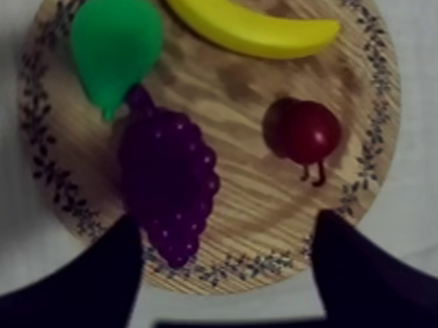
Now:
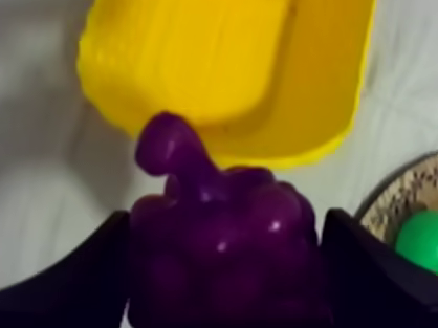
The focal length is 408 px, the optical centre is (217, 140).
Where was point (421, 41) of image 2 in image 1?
out of view
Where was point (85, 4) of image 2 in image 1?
out of view
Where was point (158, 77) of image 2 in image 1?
out of view
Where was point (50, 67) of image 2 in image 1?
out of view
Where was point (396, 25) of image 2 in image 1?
out of view
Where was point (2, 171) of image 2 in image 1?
out of view
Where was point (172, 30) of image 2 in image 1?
out of view
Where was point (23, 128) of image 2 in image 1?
out of view
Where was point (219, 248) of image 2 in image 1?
moved
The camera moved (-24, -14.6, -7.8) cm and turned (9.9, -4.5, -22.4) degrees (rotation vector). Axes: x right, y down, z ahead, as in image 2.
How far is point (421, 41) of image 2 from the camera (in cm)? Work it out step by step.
Same point in image 1: out of view, so can't triangulate
Estimated depth ≈ 40.4 cm
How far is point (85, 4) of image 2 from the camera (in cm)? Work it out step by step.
Same point in image 1: out of view, so can't triangulate
Estimated depth ≈ 35.7 cm
